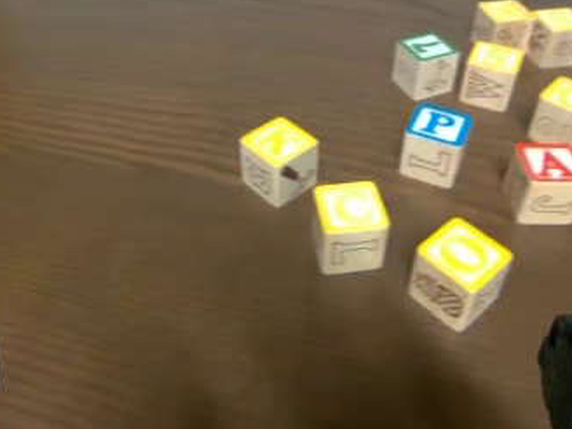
**Question:** Of the yellow block at (x=471, y=258) and the wooden block at (x=351, y=220), how many sit further left in the photo than the wooden block at (x=351, y=220): one or none?
**Answer:** None.

**Question:** Excluding the object nearer the right edge of the view, which one remains, the yellow block at (x=471, y=258) or the wooden block at (x=351, y=220)?
**Answer:** The wooden block.

